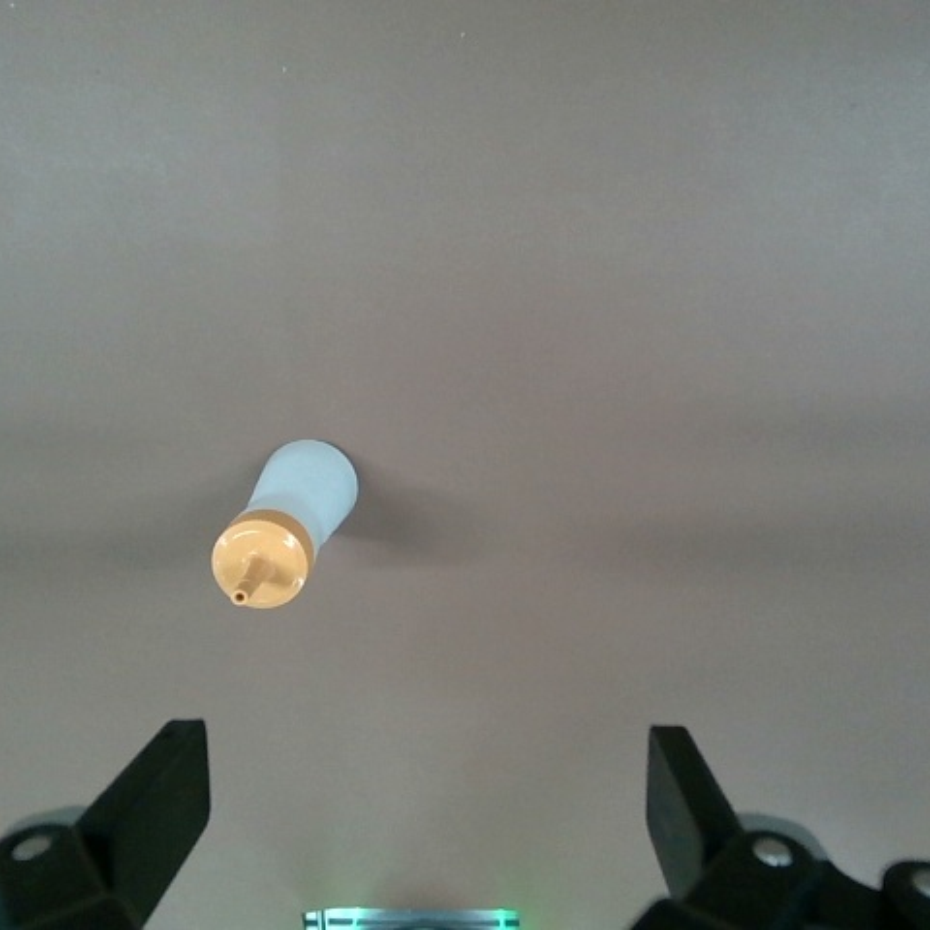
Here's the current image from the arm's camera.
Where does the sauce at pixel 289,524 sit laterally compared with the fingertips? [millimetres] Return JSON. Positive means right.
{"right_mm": -95}
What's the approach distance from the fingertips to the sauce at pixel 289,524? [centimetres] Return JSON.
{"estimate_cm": 25.7}
